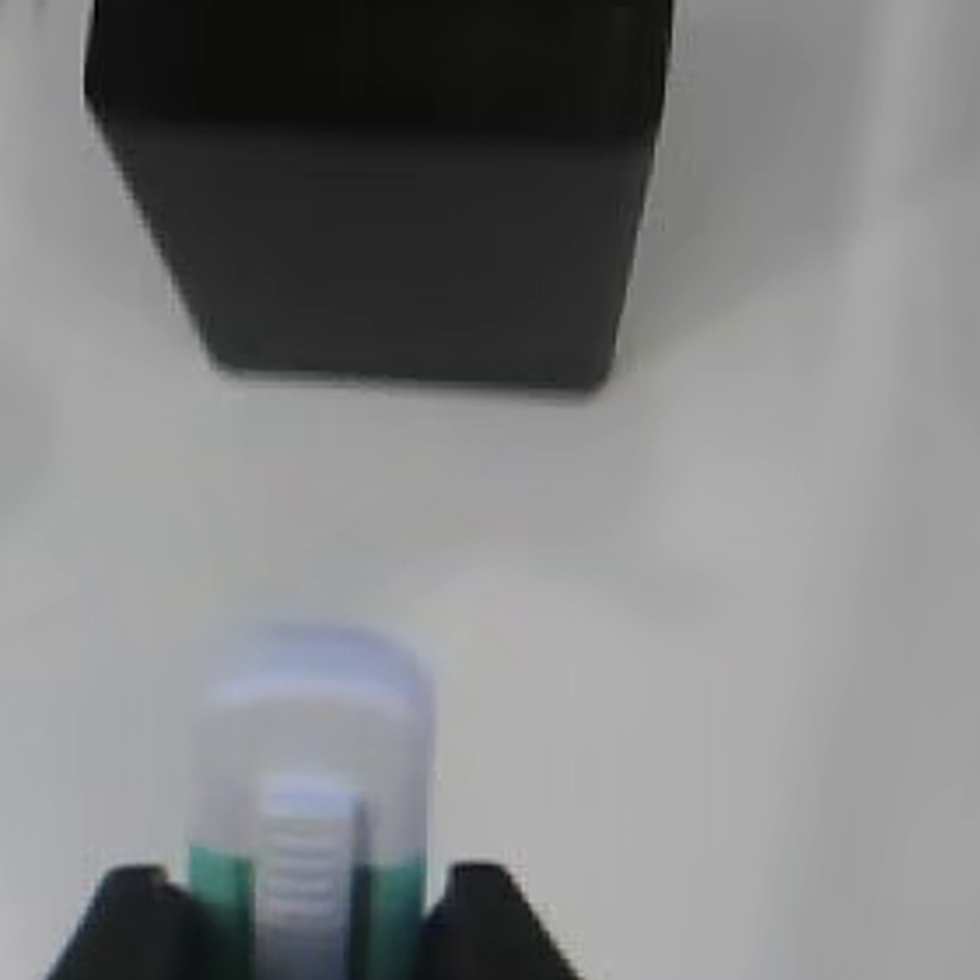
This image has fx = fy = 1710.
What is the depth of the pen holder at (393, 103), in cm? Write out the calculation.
Actual size ≈ 7.4 cm
Edges: (85, 52), (661, 92)
Apparent size = √((661 − 85)² + (92 − 52)²) = 577 px
Depth = focal length × actual size / apparent size = 1710 × 7.4 / 577 = 21.9 cm
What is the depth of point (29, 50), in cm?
34.0
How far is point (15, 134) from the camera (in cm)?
33.7
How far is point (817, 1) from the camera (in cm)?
32.2
